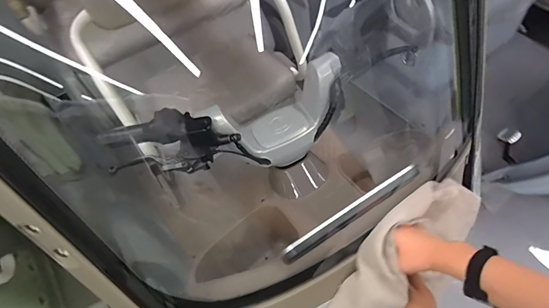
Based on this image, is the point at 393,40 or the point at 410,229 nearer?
the point at 410,229

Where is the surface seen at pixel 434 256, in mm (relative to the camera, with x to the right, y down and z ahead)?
(252, 161, 514)

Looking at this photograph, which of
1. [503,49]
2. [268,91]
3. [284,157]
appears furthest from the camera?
[503,49]

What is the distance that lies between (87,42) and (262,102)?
2.288ft

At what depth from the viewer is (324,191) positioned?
2.537 feet

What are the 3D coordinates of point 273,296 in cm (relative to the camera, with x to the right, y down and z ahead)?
(-0.1, 25.3, 59.9)

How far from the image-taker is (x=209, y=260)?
72.7cm

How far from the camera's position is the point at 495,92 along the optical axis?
69.66 inches

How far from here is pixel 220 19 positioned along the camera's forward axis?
1.430 m

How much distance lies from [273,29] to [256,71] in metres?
0.648

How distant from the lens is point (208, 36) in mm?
1448

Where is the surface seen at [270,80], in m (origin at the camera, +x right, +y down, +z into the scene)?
(-0.010, -0.245, 1.184)

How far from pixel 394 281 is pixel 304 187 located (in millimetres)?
363

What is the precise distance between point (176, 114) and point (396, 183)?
1.421 feet

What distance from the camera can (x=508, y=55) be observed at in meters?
1.635

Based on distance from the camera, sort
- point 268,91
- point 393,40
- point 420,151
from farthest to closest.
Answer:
point 393,40 → point 268,91 → point 420,151

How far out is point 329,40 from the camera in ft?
2.407

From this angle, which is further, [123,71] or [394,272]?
[123,71]

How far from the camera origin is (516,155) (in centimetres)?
128.7

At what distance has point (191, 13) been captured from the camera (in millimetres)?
1405

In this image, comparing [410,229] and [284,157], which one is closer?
[410,229]

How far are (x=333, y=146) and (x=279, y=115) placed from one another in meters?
0.762

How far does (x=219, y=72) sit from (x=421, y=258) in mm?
933
